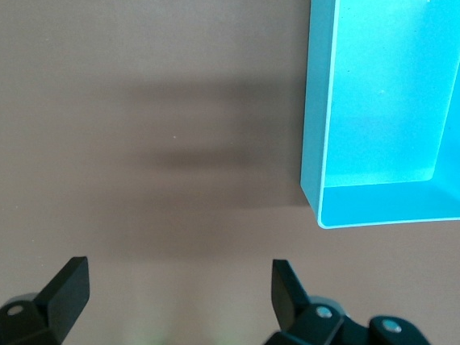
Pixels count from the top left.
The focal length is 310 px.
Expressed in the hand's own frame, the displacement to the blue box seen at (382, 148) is 0.29 metres right, 0.03 metres up and 0.33 metres forward.
